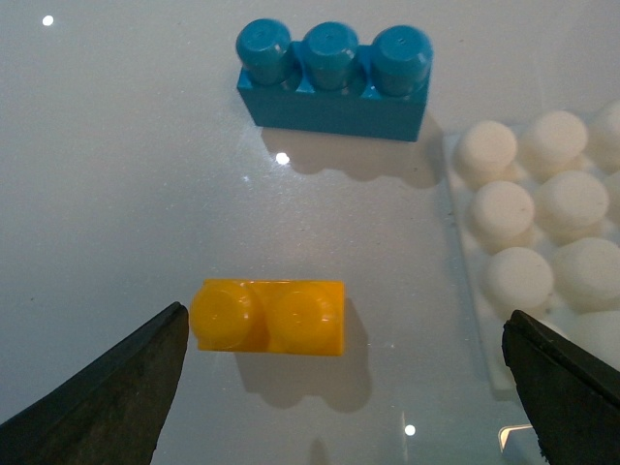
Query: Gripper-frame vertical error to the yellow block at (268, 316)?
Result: down 3.1 centimetres
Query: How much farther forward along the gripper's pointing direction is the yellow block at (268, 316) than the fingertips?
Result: about 3.6 centimetres
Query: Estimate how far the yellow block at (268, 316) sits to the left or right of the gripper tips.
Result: left 2.4 centimetres
